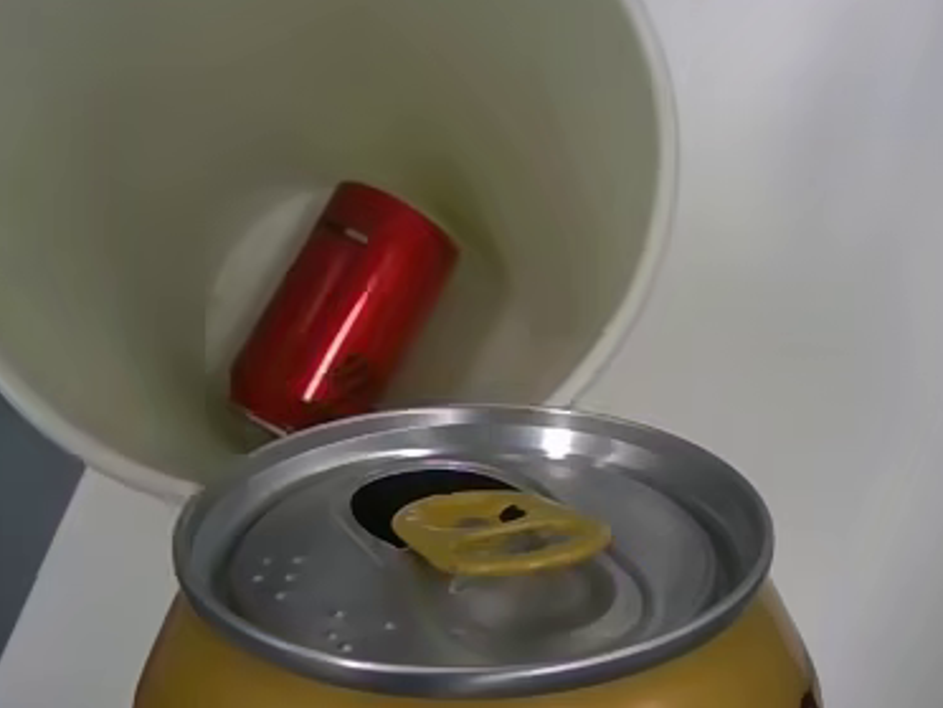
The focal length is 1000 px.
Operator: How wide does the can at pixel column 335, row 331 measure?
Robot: A grasp on the can at pixel column 335, row 331 requires a jaw opening of about 6.2 cm.
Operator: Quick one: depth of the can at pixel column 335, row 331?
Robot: In this image, the depth of the can at pixel column 335, row 331 is roughly 42.5 cm.
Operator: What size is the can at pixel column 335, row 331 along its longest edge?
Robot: Measured end to end, the can at pixel column 335, row 331 is approximately 11.3 cm.
